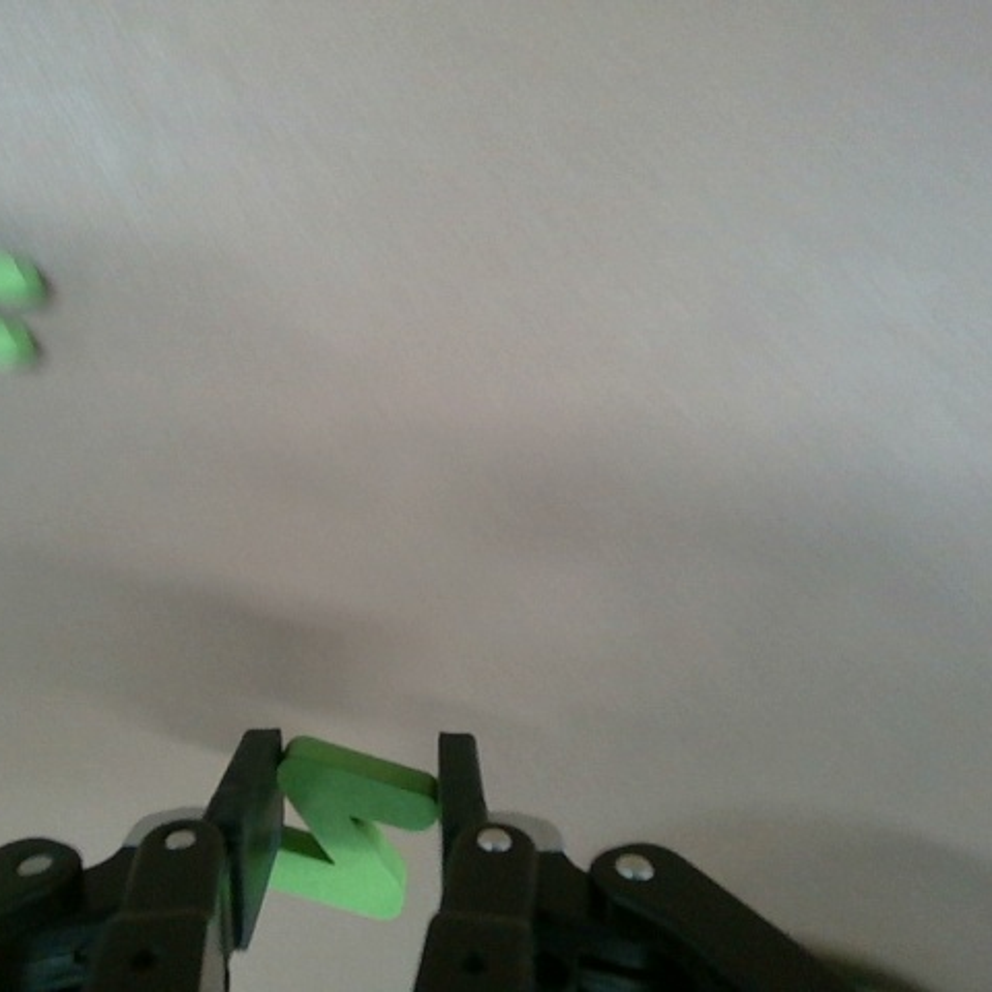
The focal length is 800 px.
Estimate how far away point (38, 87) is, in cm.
17.5
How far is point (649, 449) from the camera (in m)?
0.189
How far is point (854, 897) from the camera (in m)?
0.216
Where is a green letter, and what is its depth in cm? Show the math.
Location: (346, 831)
Edges: (325, 901), (369, 757)
Apparent size = sqrt((369 - 325)^2 + (901 - 757)^2) = 151 px
Actual size: about 3.0 cm
Depth = focal length * actual size / apparent size = 800 * 3.0 / 151 = 15.9 cm
